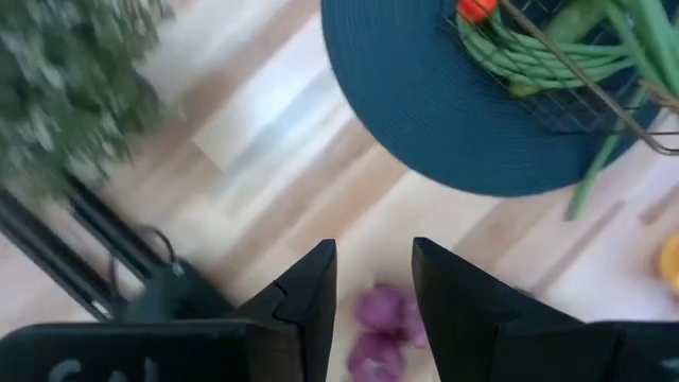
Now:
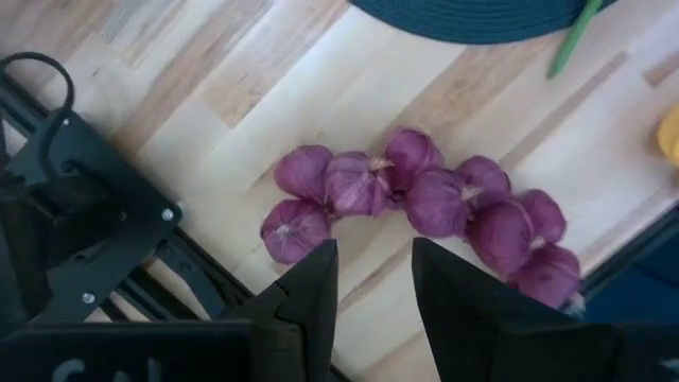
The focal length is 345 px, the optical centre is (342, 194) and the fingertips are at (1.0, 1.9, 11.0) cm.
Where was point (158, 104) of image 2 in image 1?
[249, 248]
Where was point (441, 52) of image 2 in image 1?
[480, 203]
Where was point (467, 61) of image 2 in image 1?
[502, 208]
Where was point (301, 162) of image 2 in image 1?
[379, 302]
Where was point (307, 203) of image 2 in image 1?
[385, 337]
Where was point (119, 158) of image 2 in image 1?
[213, 291]
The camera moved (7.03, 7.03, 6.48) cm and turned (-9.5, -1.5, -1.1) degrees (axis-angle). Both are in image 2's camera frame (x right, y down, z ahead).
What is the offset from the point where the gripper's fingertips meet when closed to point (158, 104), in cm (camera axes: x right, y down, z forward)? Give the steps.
Match in image 1: (249, 248)
Lens distortion: small
With the camera's turn undone = (249, 248) rotated by (9.5, 1.5, 1.1) degrees = (259, 189)
Parallax in x = 259 - 158 = 101 px
Pixels from centre = 259 - 342 = -83 px
Depth = (focal length · move right - pixels from centre · move ahead) / parallax = (345 · 7.03 - (-83) · 6.48) / 101 = (2425.35 - (-537.84)) / 101 = 2963.19 / 101 = 29.3 cm
Right of the camera ≈ -15.8 cm
Down from the camera ≈ -7.8 cm
Offset = (right, down, depth) - fingertips = (-15.8, -7.8, 29.3) - (1.0, 1.9, 11.0) = (-16.8, -9.7, 18.3) cm
Is that point where the fingertips would close? no
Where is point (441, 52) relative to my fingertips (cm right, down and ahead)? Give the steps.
Match in image 1: (480, 203)
Lens distortion: small
With the camera's turn undone = (480, 203) rotated by (9.5, 1.5, 1.1) degrees = (492, 148)
Parallax in y = 148 - 52 = 96 px
Pixels from centre = 148 - 194 = -46 px
Depth = (focal length · move down - pixels from centre · move ahead) / parallax = (345 · 7.03 - (-46) · 6.48) / 96 = (2425.35 - (-298.08)) / 96 = 2723.43 / 96 = 28.4 cm
Right of the camera = (x - centre x) · depth / focal length = (441 - 342) · 28.4 / 345 = 8.1 cm
Down from the camera = (y - centre y) · depth / focal length = (52 - 194) · 28.4 / 345 = -11.7 cm
Offset = (right, down, depth) - fingertips = (8.1, -11.7, 28.4) - (1.0, 1.9, 11.0) = (7.1, -13.6, 17.4) cm
Is that point where the fingertips would close? no
